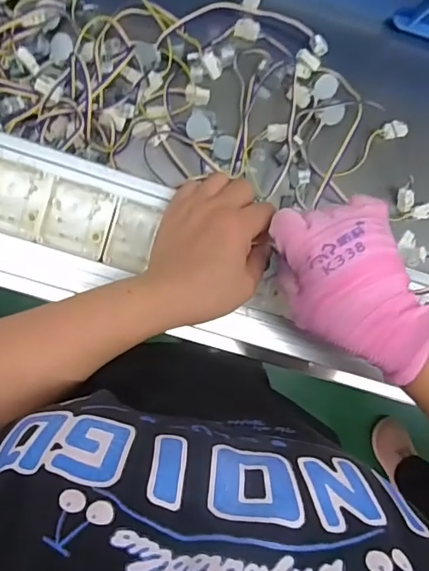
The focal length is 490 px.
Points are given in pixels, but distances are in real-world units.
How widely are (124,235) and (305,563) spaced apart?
26.2 cm

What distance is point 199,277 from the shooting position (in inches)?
12.88

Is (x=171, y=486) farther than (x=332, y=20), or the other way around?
(x=332, y=20)

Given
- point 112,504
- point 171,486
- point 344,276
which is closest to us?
point 112,504

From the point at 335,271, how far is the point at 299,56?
1.035 ft

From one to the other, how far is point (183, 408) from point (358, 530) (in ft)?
0.72

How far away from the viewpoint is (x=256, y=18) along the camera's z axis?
541mm

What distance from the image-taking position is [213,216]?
1.135 ft

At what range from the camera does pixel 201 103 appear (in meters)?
0.53

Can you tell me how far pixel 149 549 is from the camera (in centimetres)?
20.0

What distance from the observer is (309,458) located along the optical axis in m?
0.27

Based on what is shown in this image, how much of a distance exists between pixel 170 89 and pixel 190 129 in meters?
0.06

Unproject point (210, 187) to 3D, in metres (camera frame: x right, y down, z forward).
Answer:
(-0.005, -0.071, 0.376)

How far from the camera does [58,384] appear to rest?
0.991 ft

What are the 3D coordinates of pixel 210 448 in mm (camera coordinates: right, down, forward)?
(-3, 88, 258)

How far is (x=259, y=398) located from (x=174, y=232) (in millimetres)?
183

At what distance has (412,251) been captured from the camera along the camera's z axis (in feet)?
1.57

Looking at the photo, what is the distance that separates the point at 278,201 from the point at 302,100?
0.343 ft

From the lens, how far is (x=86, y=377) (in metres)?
0.32

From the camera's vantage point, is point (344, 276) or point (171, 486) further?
point (344, 276)

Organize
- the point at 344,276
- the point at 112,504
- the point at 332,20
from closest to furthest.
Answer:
the point at 112,504 → the point at 344,276 → the point at 332,20

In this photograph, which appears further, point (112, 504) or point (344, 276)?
point (344, 276)

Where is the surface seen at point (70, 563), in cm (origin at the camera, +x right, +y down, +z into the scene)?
(-5.7, 11.0, 18.0)
